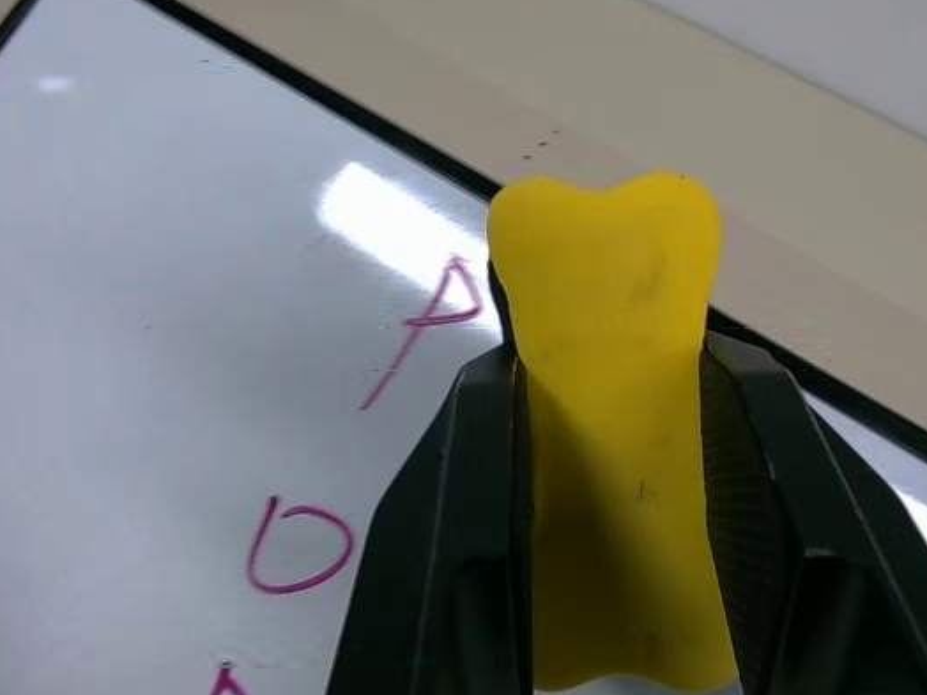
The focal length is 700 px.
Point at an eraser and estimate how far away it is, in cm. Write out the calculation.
Location: (611, 407)
Edges: (603, 190), (620, 674)
Span in the image = √((620 − 603)² + (674 − 190)²) = 484 px
True span ≈ 6.3 cm
Depth = focal length × true span / span in the image = 700 × 6.3 / 484 = 9.1 cm
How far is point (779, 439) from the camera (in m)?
0.071
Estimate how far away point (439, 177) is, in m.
0.147
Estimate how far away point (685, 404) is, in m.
0.090
